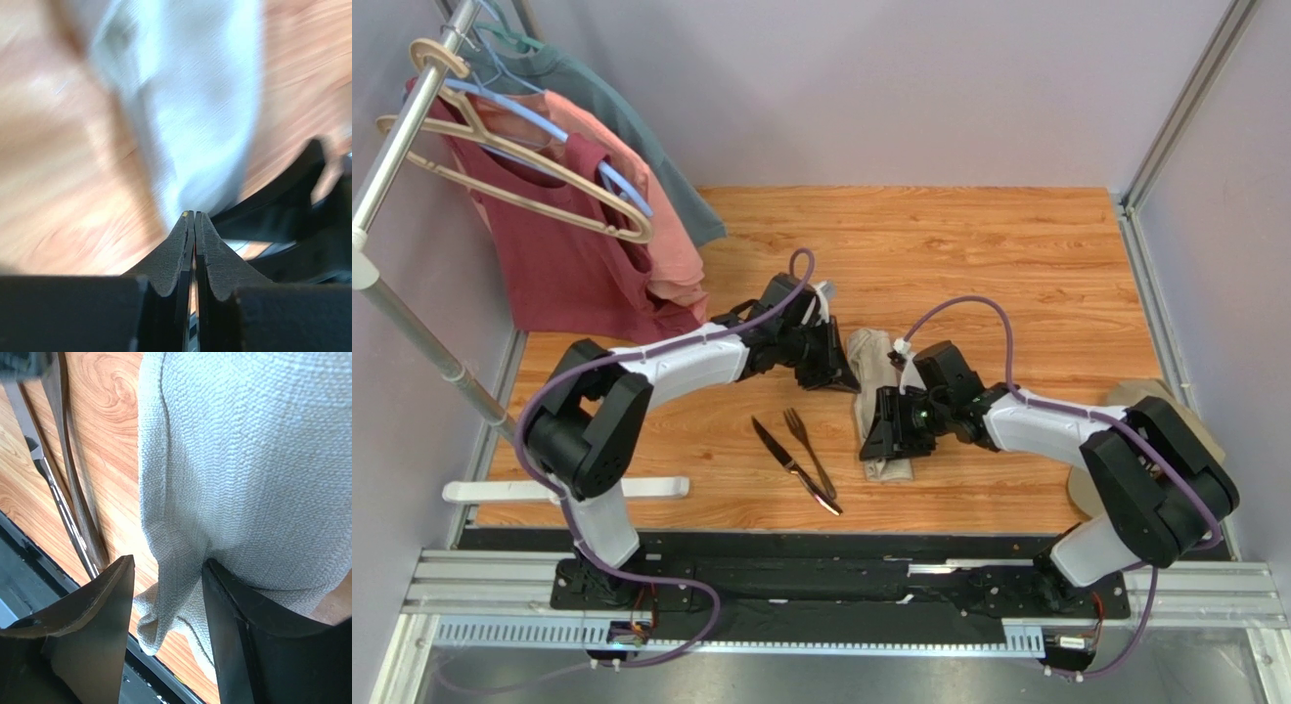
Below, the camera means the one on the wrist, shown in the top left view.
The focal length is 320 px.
the cloth seen at (194,95) along-axis offset from the jaw tips	9cm
